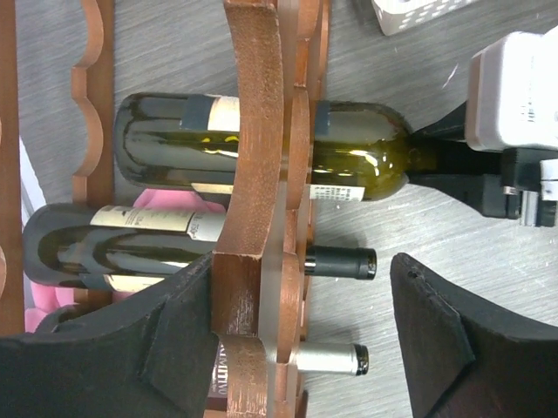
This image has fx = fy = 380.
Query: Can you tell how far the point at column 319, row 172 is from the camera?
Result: 26.3 cm
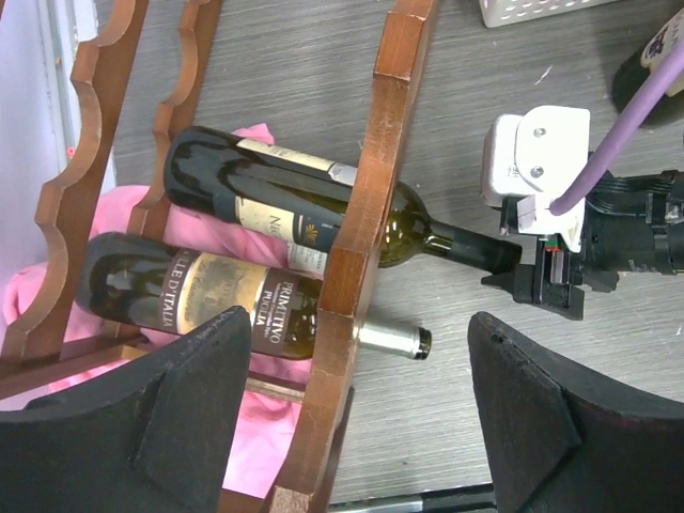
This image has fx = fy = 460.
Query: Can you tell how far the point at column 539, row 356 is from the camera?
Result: 9.7 cm
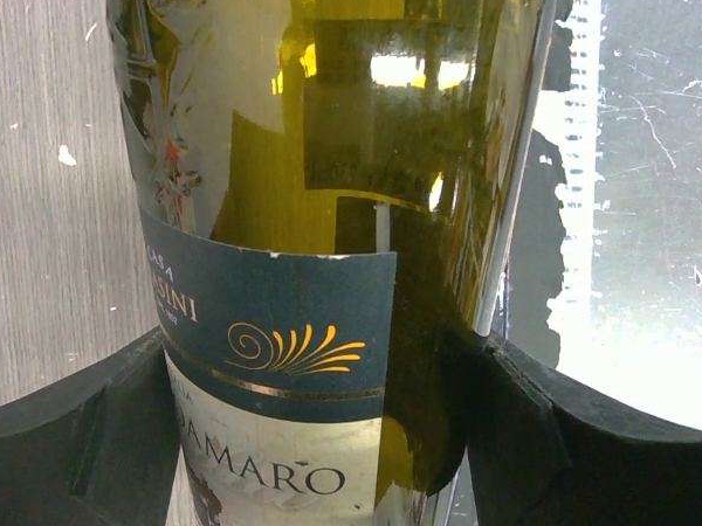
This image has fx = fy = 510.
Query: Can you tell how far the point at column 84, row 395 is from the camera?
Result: 8.4 cm
